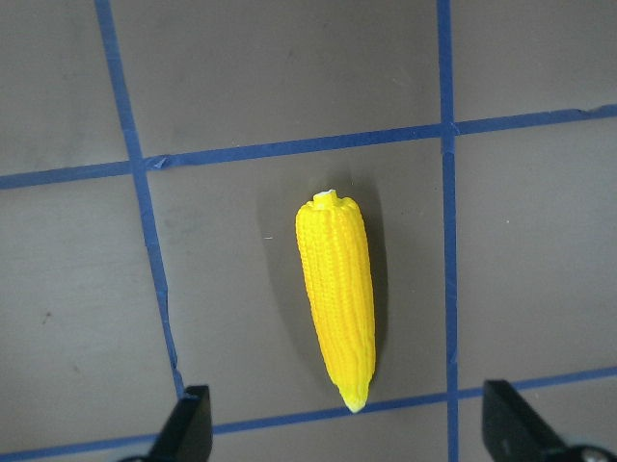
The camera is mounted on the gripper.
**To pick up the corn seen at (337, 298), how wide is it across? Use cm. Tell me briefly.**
The real width of the corn seen at (337, 298) is roughly 4.8 centimeters.

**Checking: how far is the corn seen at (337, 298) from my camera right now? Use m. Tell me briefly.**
From the viewpoint of this photo, the corn seen at (337, 298) is 0.327 meters away.

